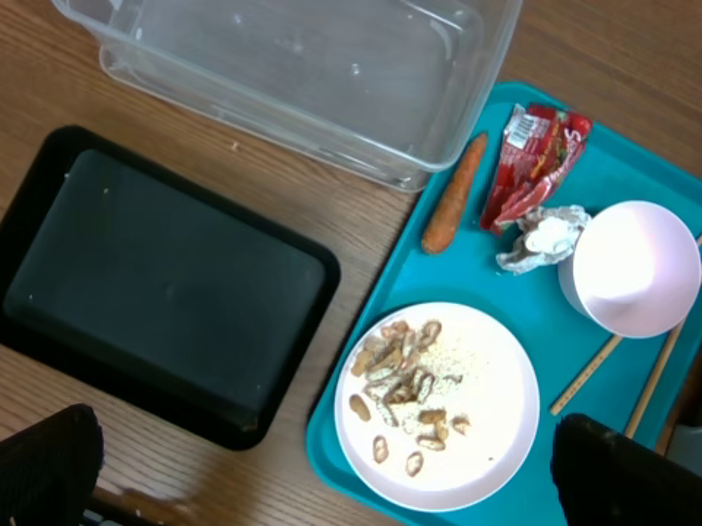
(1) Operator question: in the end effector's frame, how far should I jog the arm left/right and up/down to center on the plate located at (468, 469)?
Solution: It's 129 millimeters to the right and 290 millimeters down in the gripper's frame.
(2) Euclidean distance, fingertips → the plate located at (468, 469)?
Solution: 397 millimeters away.
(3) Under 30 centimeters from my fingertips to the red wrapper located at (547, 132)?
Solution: No
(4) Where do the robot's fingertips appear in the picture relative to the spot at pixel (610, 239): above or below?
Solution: The robot's fingertips appear below the spot at pixel (610, 239) in the picture.
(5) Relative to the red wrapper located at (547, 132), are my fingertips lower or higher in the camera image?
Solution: In the camera image, the fingertips appear lower than the red wrapper located at (547, 132).
